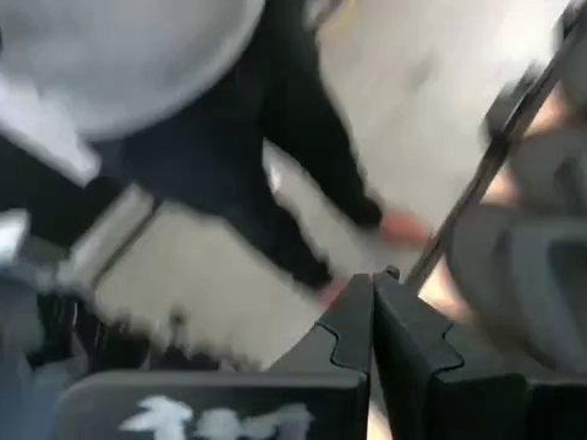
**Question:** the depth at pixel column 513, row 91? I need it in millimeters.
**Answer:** Around 375 mm.

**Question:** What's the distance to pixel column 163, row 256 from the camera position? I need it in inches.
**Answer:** About 72.7 in from the camera.

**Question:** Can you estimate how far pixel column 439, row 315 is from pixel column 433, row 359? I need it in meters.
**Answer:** That's roughly 0.017 m.

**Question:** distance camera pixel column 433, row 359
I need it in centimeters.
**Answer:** Close to 5.9 cm.

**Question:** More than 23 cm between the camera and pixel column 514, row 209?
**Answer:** Yep

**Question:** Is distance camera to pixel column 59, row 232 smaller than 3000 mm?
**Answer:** Yep

